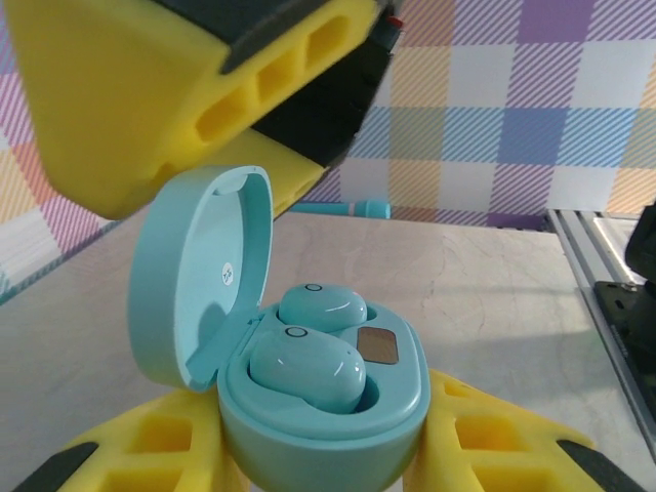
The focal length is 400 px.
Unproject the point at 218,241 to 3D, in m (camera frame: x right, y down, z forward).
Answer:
(-0.024, -0.001, 0.092)

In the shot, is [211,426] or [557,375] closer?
[211,426]

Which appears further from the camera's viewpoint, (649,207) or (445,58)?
(445,58)

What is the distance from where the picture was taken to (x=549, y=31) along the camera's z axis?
0.550 metres

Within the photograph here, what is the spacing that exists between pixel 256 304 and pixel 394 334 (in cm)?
3.8

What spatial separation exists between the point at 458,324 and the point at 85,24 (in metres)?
0.443

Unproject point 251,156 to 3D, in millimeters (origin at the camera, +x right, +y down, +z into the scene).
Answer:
(-27, -34, 152)

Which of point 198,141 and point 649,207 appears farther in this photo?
point 649,207

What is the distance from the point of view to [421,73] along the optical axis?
61.9cm

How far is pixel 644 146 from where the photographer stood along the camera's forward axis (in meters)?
0.587

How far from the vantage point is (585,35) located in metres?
0.543

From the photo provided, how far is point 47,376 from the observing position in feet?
1.335

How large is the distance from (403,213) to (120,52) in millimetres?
711

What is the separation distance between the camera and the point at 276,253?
590 mm

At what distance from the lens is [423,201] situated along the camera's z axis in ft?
2.359

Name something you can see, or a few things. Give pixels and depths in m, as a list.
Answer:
- light blue charging case (318, 451): 0.057 m

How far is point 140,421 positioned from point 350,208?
0.684 metres

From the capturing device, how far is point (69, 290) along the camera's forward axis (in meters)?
0.537
